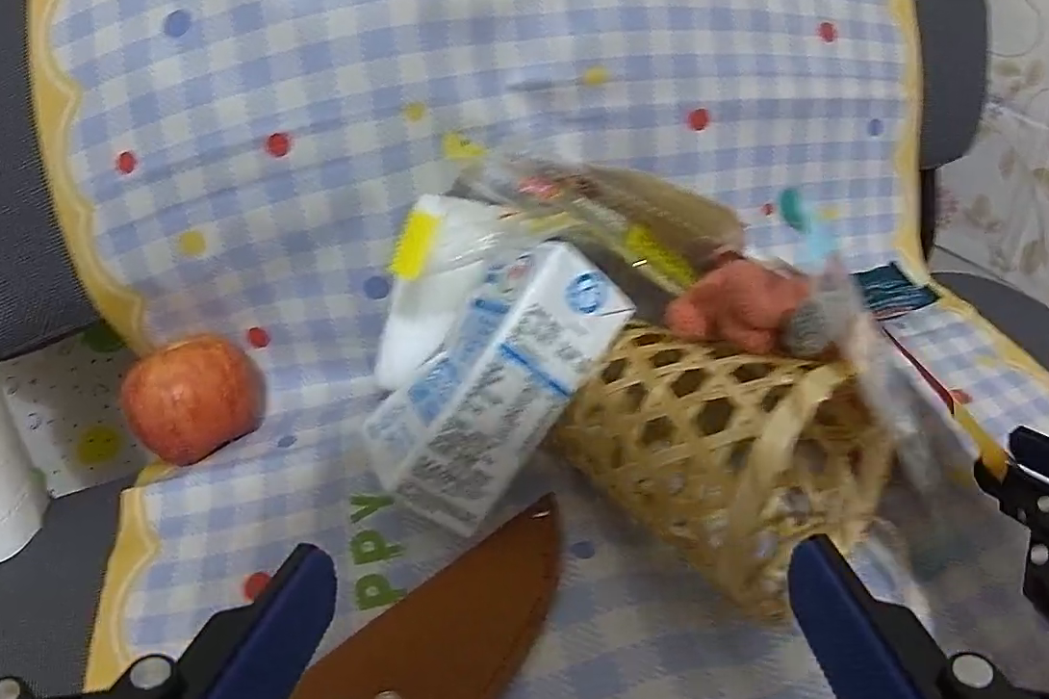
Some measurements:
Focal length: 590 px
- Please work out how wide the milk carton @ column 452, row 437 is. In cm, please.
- About 5 centimeters.
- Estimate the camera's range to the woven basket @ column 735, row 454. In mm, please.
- The camera is 162 millimeters from the woven basket @ column 735, row 454.
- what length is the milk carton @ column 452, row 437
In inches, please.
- I'd say 4 inches.
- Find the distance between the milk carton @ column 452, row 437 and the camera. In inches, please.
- Maybe 8 inches.
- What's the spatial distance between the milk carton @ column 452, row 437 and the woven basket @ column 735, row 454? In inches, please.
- Best guess: 4 inches.
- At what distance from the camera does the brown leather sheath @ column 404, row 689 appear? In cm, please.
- 17 centimeters.
